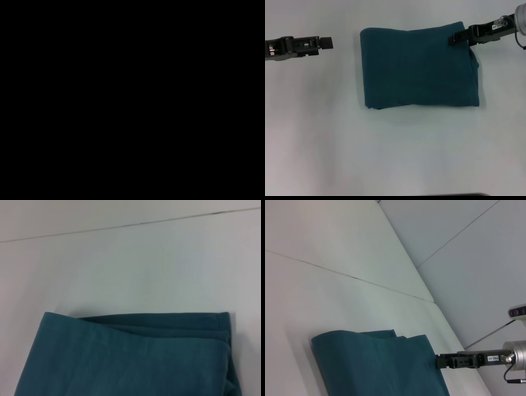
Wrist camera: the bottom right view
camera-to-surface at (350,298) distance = 50 cm
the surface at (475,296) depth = 92 cm
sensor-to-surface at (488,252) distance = 91 cm
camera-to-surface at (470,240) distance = 95 cm
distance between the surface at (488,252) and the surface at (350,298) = 62 cm
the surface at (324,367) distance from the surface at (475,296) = 72 cm
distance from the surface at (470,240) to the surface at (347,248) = 53 cm
